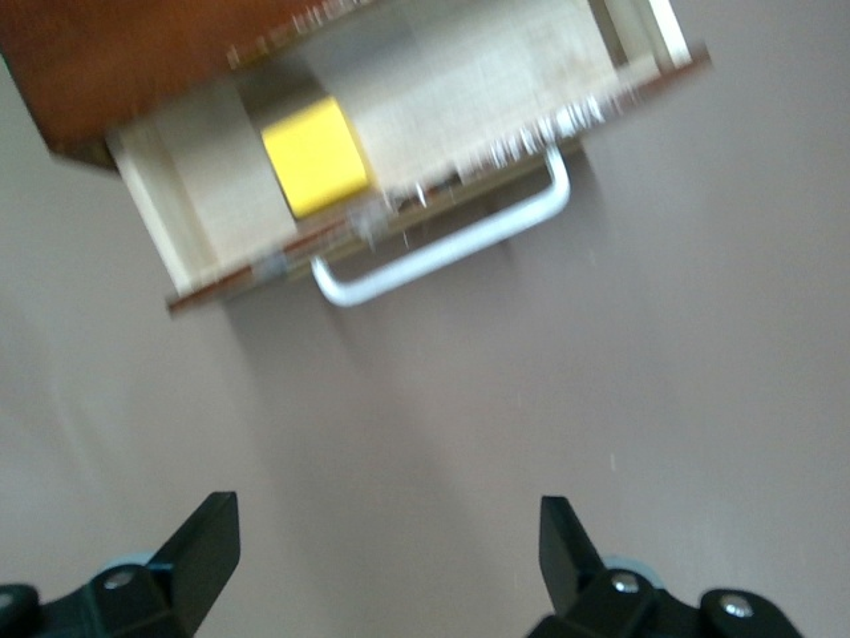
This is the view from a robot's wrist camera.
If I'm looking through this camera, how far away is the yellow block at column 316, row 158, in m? approx. 0.295 m
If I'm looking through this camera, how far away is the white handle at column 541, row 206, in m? approx. 0.306 m
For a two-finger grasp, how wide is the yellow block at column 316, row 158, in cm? approx. 5.0 cm
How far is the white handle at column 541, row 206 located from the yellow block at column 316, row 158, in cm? approx. 13.4 cm
